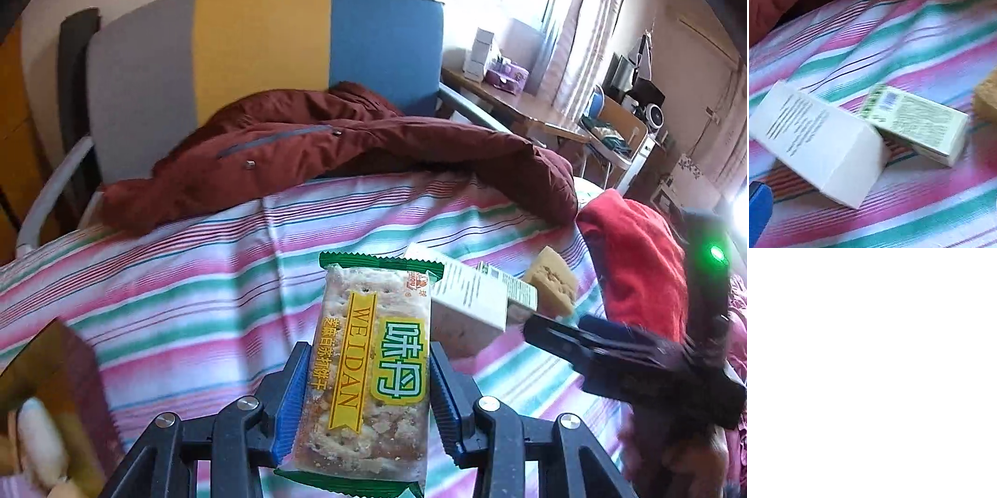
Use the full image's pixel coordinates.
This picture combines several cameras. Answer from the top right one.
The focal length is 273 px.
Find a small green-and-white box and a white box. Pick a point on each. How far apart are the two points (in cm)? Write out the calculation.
Small green-and-white box: at (916, 123), depth ≈ 17.2 cm
White box: at (820, 142), depth ≈ 16.3 cm
Gap across the image ≈ 6.1 cm
Depth gap = 17.2 − 16.3 = 0.9 cm
Straight-line distance = √(gap across the image² + depth gap²) = √(6.1² + 0.9²) = 6.2 cm
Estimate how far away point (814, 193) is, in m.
0.201
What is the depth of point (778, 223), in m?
0.195
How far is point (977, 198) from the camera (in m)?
0.163
